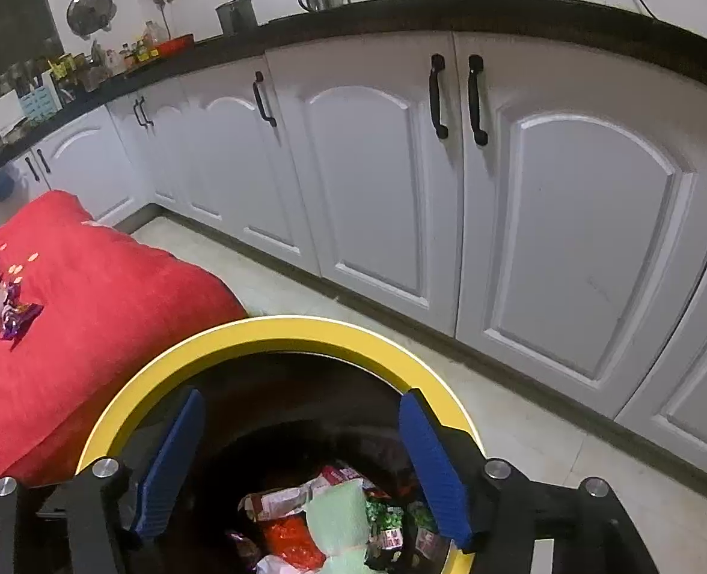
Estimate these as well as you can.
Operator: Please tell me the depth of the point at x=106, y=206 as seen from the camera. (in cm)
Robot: 145.5 cm
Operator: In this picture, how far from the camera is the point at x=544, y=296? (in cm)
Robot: 54.5 cm
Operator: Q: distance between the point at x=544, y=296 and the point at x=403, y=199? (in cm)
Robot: 29.5 cm
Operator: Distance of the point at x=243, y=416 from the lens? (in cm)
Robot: 30.2 cm
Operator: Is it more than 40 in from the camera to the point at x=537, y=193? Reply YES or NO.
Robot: NO
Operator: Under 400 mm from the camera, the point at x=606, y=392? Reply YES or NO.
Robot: NO
